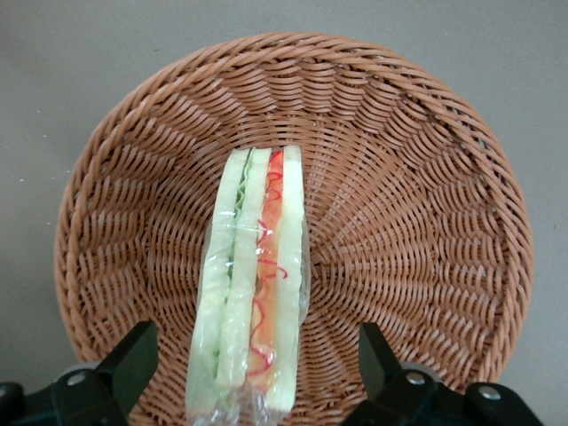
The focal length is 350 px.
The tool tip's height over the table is 10 centimeters.
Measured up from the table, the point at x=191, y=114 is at 3 centimeters.
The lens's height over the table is 26 centimeters.
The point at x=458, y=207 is 3 centimeters above the table.
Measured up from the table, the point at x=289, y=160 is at 5 centimeters.
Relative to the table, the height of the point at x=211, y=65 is 6 centimeters.
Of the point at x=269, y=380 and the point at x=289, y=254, the point at x=269, y=380 is higher.
